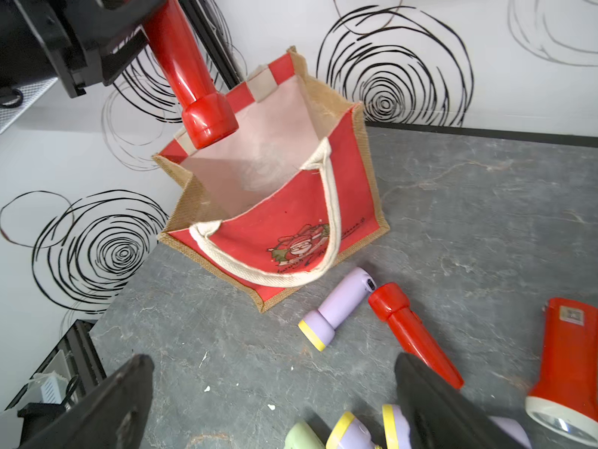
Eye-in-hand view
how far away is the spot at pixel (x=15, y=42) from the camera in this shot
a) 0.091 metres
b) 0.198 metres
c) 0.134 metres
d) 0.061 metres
c
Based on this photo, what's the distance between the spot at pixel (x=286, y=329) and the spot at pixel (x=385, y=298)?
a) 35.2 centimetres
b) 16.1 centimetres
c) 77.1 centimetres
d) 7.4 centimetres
b
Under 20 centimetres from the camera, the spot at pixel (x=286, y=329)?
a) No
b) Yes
a
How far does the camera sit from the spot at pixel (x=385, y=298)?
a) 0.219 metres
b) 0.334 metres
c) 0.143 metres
b
